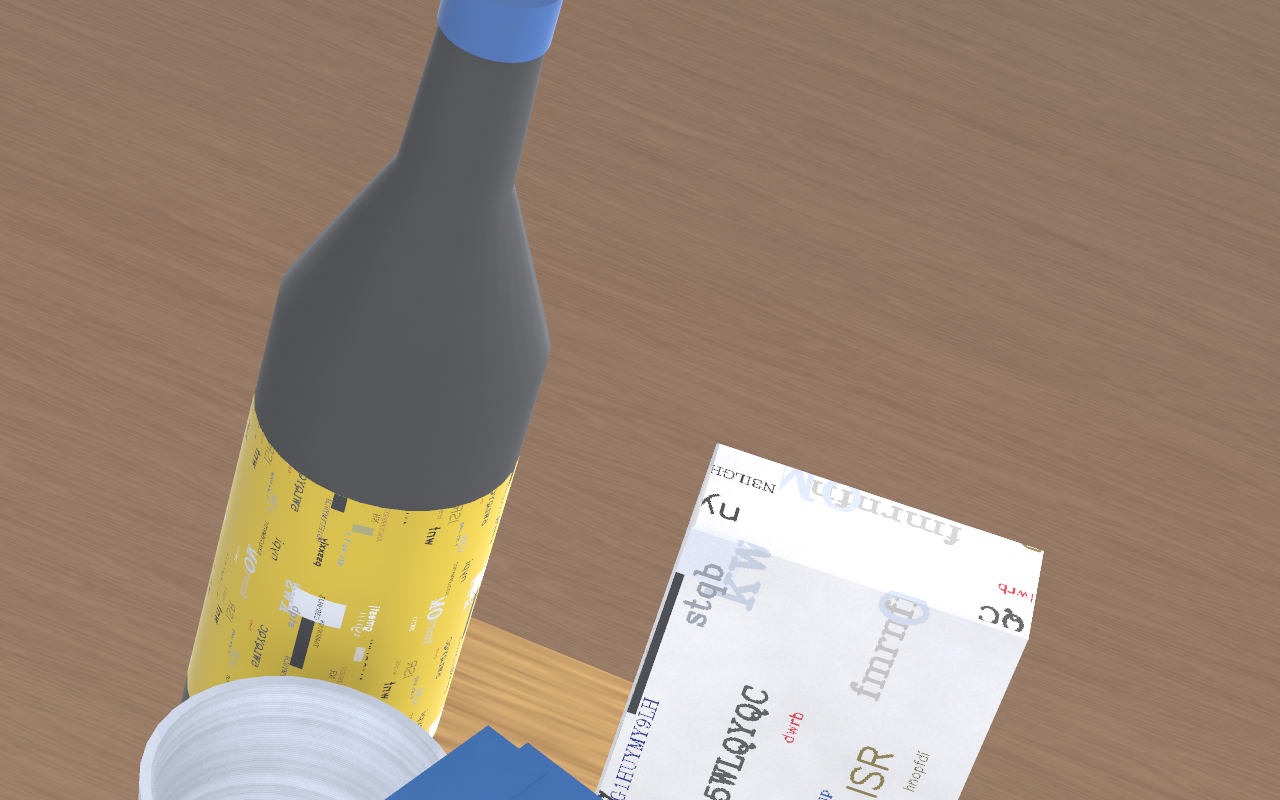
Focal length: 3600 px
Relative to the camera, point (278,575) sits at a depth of 3.3 ft.
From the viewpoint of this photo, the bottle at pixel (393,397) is 3.1 ft away.
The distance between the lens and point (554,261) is 8.9 ft.
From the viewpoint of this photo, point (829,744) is 3.2 ft away.
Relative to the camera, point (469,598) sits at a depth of 3.4 ft.
